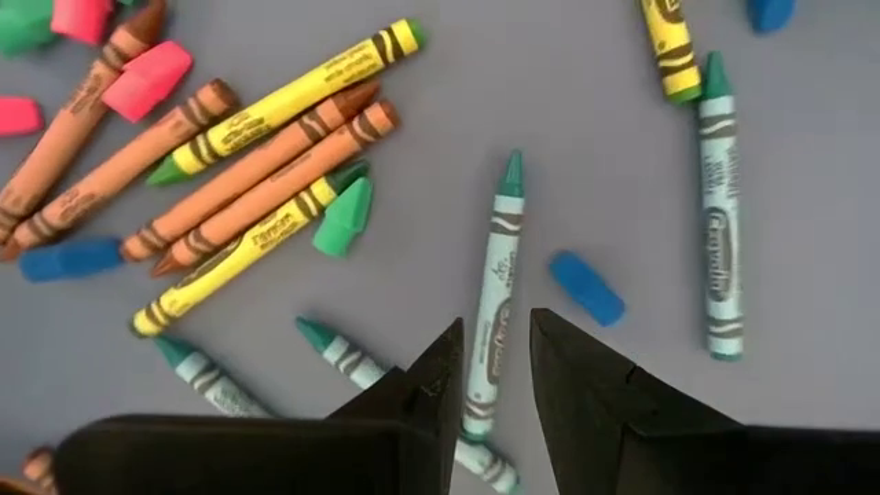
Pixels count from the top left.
To drag the blue cap at column 582, row 282 away from the orange crayon at column 340, row 107, should I pull it rightward in the picture?
Yes
With x counting up from the image's left edge, would assigning the blue cap at column 582, row 282's x to the orange crayon at column 340, row 107 by mistake give an x that is too large or too small?
Too large
If this photo were flipped top-to-bottom, which side of the teal crayon at column 340, row 352 would the yellow crayon at column 679, row 70 be on: right or left?
Right
If this shot were displayed mirrored, like a selfie preview, is the teal crayon at column 340, row 352 on the right or left of the yellow crayon at column 679, row 70?
Right
Sweeping upward from the bottom border of the picture, would the orange crayon at column 340, row 107 be reached after the blue cap at column 582, row 282?
Yes
